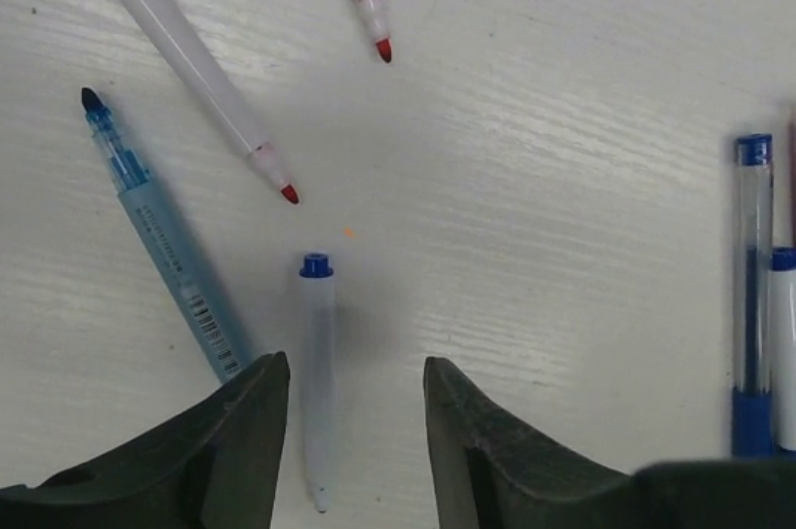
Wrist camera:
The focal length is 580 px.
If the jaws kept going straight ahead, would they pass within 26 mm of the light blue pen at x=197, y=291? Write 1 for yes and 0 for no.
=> 0
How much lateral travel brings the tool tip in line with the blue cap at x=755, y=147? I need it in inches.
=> 4.5 to the right
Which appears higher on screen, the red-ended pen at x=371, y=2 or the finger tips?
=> the red-ended pen at x=371, y=2
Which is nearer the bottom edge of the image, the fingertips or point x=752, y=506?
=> point x=752, y=506
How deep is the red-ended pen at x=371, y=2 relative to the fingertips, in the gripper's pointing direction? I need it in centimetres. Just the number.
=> 6.7
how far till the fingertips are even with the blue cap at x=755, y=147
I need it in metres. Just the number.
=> 0.057
